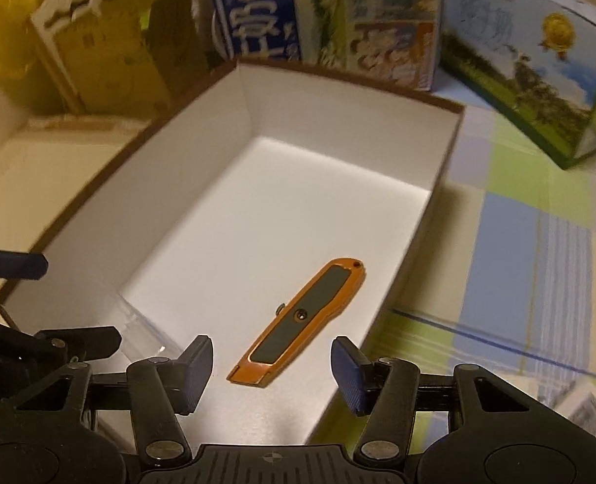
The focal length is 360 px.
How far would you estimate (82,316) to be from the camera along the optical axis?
0.982ft

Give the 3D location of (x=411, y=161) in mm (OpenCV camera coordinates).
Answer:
(117, -83, 362)

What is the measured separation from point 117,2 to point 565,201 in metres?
1.35

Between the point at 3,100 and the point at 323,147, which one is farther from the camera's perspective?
the point at 3,100

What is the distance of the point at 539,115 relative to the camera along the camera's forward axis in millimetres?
389

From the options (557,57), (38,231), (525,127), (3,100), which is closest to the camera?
(557,57)

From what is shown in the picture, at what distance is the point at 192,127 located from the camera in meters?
0.35

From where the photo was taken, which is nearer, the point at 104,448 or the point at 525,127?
the point at 104,448

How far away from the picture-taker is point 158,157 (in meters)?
0.33

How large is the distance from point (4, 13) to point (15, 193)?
0.66 meters

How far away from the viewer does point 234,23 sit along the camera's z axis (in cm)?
38.0

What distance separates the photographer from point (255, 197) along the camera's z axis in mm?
397

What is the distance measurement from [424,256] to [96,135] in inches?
42.82

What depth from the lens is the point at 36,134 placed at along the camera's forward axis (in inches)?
43.90

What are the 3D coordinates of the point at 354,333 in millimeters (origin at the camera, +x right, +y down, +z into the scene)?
(47, 76, 298)

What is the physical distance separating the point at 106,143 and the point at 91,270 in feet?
2.83

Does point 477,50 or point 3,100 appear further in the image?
point 3,100

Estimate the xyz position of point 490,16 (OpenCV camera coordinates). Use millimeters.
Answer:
(263, -303, 378)

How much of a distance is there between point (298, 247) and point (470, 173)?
8.86 inches

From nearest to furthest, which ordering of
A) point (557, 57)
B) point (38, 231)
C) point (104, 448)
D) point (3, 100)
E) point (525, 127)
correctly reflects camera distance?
point (104, 448) → point (557, 57) → point (525, 127) → point (38, 231) → point (3, 100)

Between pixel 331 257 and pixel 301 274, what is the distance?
32 mm

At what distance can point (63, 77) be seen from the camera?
100.4cm

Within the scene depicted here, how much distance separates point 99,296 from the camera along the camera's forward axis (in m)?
0.31
